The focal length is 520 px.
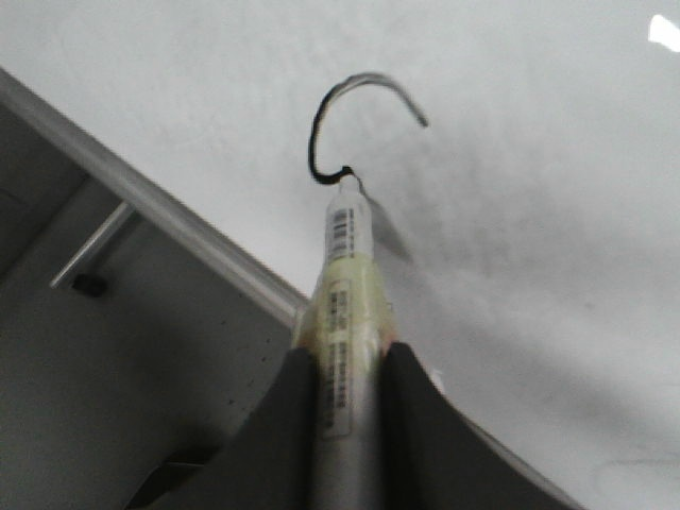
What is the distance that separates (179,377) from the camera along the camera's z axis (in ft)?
3.557

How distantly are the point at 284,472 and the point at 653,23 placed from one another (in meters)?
0.123

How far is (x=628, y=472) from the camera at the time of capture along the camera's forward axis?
17.1 centimetres

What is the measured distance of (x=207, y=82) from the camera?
0.205 metres

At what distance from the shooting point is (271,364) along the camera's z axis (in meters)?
1.062

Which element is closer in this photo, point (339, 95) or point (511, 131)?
point (511, 131)

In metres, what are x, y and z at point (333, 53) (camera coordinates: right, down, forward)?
(-0.004, -0.062, 0.169)

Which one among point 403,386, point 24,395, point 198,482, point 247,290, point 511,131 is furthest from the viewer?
point 24,395

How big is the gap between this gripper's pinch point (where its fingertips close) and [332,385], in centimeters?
1.7

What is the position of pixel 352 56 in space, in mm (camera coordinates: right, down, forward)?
(3, -59, 166)

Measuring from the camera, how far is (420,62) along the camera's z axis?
15.4cm

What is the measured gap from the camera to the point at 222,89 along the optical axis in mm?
202

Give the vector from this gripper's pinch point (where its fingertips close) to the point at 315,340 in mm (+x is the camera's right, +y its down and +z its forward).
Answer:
(-7, -10, -2)

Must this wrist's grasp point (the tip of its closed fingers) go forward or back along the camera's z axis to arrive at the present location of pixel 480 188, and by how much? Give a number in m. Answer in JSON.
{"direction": "forward", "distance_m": 0.043}

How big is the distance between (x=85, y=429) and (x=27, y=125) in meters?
0.976

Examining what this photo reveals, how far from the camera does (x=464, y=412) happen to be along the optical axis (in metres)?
0.200

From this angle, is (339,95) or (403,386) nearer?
(403,386)

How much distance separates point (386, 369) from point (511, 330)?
0.277 ft

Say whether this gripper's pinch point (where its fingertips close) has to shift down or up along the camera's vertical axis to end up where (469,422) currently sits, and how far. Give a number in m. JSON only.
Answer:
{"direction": "down", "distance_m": 0.036}

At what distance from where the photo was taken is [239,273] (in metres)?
0.235

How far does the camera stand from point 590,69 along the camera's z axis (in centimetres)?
13.1

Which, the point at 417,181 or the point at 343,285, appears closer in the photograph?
the point at 343,285

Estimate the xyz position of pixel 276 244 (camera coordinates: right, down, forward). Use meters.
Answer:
(-0.029, 0.000, 0.220)

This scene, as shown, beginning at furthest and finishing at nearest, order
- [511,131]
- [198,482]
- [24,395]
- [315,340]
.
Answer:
[24,395] > [511,131] > [315,340] > [198,482]

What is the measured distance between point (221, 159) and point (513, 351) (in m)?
0.137

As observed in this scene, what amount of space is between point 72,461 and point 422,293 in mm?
1122
